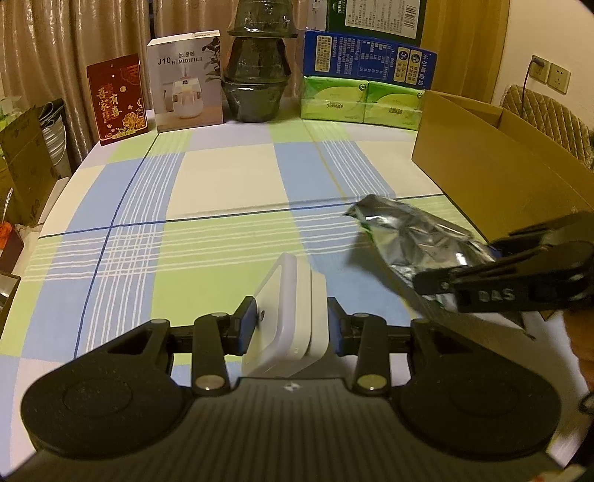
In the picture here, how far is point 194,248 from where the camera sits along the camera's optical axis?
258mm

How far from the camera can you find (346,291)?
23.0cm

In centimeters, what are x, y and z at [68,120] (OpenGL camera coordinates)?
(-114.0, 59.4, -97.2)

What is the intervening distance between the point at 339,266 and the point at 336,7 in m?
0.45

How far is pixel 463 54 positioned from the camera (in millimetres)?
619

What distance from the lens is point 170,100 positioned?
421mm

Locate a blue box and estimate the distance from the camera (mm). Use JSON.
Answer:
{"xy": [368, 58], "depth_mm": 430}

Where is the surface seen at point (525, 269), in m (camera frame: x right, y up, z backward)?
(0.116, -0.016, -0.101)

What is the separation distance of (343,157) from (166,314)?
0.33m

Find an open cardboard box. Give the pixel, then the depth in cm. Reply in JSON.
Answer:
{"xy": [483, 163], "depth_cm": 26.8}

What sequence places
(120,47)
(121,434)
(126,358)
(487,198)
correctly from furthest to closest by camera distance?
(120,47)
(487,198)
(126,358)
(121,434)

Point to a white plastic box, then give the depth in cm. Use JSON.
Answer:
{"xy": [288, 315], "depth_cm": 11.8}

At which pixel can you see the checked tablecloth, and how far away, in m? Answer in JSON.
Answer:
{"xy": [223, 178], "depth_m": 0.349}

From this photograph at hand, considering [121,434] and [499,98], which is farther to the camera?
[499,98]

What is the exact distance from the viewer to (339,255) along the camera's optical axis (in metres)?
0.26

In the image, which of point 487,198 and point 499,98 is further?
point 499,98

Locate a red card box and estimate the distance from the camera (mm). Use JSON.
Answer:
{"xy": [117, 98], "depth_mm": 377}

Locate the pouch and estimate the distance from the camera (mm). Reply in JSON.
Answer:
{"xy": [416, 237], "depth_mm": 179}

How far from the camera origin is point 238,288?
22.8 centimetres

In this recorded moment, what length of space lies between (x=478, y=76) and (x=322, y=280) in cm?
101.9

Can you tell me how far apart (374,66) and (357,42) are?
0.193 ft

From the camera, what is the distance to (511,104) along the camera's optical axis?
63.1 cm

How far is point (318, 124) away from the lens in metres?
0.50
